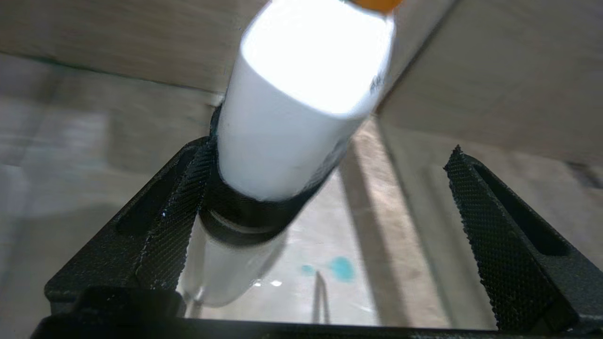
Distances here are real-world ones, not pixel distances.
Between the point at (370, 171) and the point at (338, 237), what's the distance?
Around 0.086 metres, point to point.

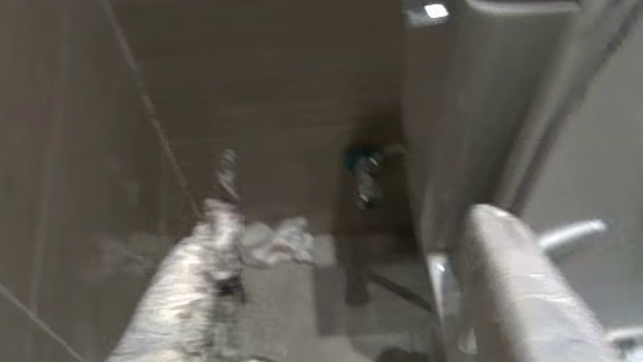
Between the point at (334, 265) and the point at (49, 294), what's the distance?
Around 0.706 metres, point to point.

